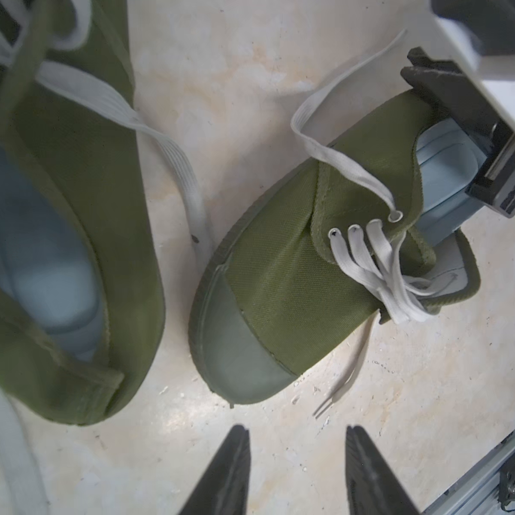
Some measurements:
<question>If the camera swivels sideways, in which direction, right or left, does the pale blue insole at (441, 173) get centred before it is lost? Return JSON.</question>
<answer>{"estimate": "right"}</answer>
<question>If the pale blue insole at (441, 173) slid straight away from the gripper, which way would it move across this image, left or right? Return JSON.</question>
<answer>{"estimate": "right"}</answer>
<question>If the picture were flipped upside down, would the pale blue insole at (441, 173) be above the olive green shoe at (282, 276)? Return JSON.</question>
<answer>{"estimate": "no"}</answer>
